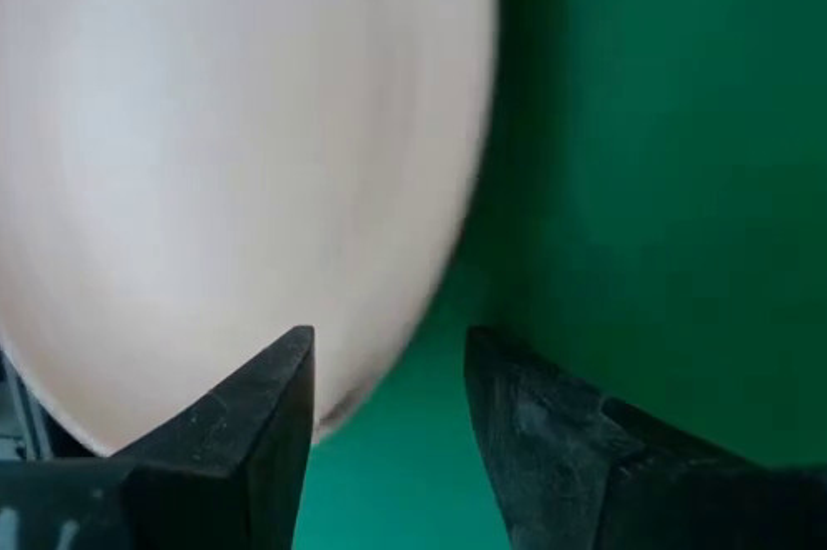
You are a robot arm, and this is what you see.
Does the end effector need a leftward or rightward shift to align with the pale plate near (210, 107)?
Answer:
Left
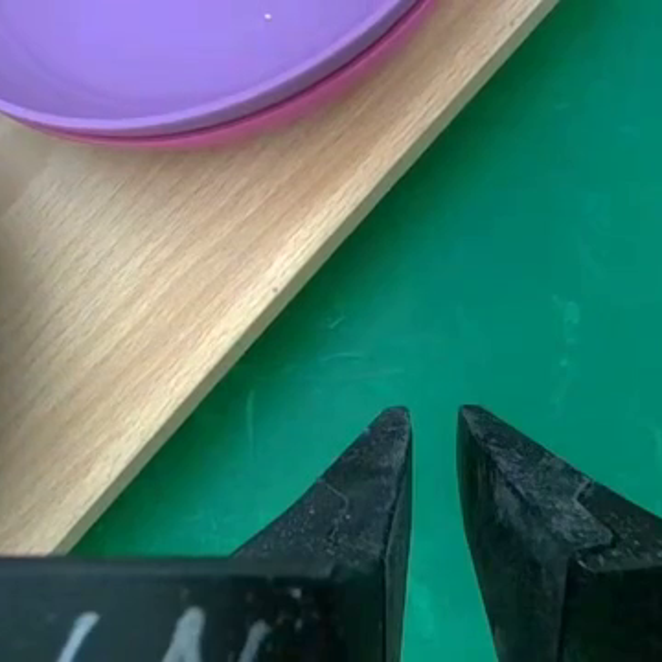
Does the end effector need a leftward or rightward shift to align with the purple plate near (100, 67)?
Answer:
Left
